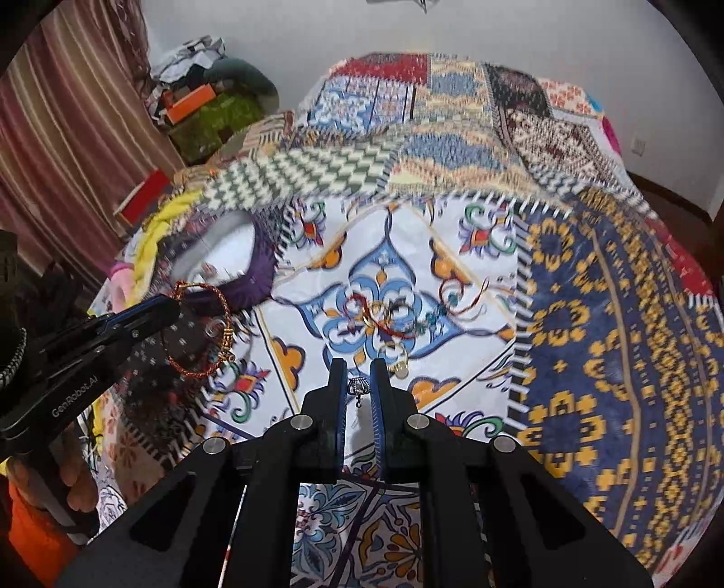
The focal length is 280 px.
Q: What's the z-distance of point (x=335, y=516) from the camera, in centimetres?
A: 11
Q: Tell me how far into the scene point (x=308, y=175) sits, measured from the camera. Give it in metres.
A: 0.26
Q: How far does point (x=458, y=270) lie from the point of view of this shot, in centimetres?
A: 18
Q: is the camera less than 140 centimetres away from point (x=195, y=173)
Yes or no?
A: Yes.
